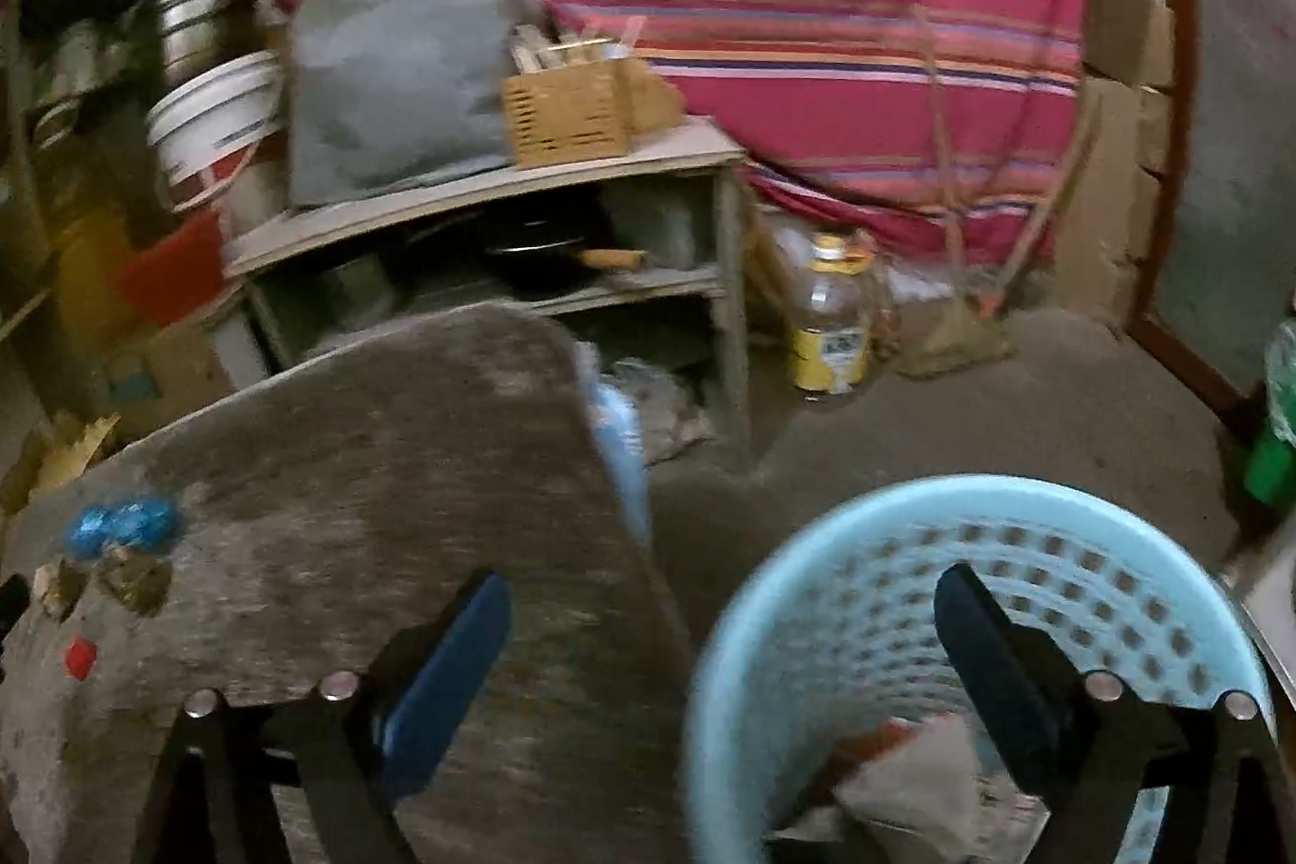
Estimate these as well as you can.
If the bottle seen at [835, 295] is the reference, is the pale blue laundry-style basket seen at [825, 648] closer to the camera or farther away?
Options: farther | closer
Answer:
closer
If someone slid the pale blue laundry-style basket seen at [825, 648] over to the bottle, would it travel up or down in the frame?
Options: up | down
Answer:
up
